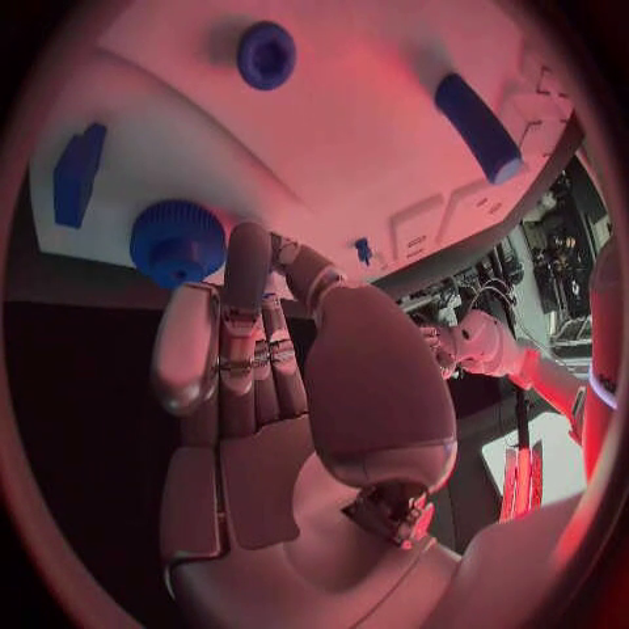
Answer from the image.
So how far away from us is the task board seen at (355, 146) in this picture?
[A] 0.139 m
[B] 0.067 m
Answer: [B] 0.067 m
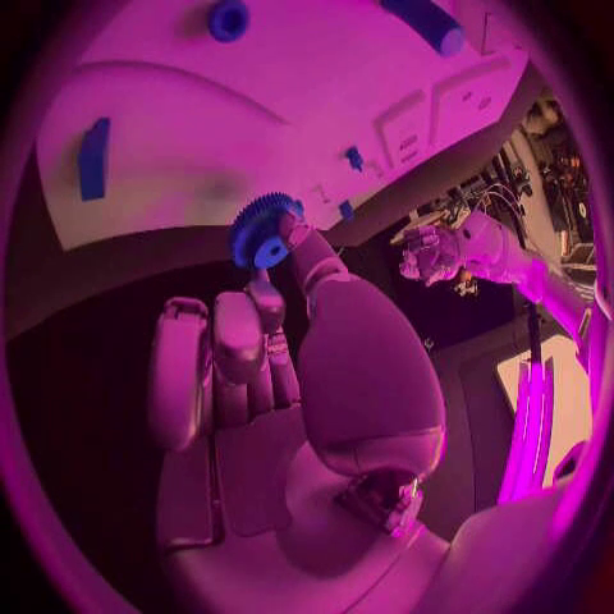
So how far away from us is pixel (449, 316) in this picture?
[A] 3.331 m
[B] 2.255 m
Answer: [B] 2.255 m
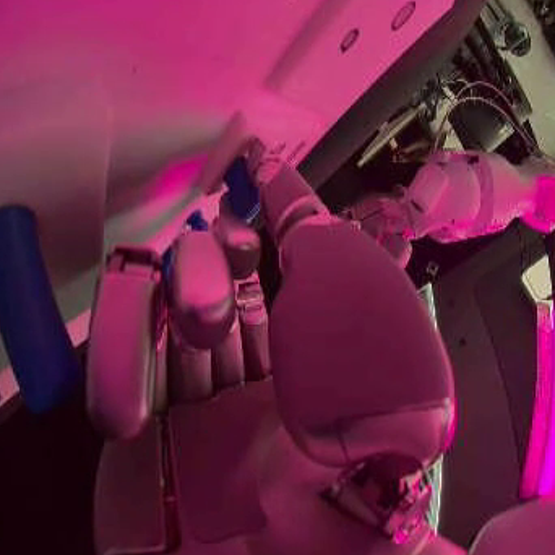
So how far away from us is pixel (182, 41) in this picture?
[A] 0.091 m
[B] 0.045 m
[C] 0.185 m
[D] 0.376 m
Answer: [B] 0.045 m
